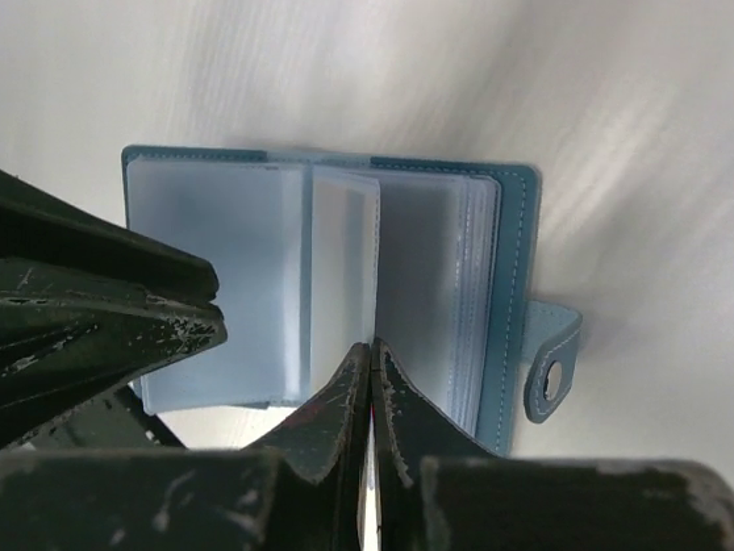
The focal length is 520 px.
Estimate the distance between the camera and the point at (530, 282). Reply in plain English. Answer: Seen from the camera, the point at (530, 282) lies at a depth of 15.7 cm.
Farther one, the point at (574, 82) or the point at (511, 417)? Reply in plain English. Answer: In this photo, of the point at (574, 82) and the point at (511, 417), the more distant one is the point at (511, 417).
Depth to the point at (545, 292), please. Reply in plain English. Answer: In camera coordinates, the point at (545, 292) has a depth of 15.6 cm.
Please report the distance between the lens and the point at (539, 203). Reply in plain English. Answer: From the viewpoint of this photo, the point at (539, 203) is 15.1 cm away.
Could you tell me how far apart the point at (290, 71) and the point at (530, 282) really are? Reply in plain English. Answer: The vector from the point at (290, 71) to the point at (530, 282) has a length of 11.6 cm.
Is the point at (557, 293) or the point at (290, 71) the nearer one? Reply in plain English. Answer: Of the point at (557, 293) and the point at (290, 71), the shallower in depth is the point at (557, 293).
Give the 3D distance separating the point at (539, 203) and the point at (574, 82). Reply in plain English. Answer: The actual distance between the point at (539, 203) and the point at (574, 82) is close to 3.4 cm.
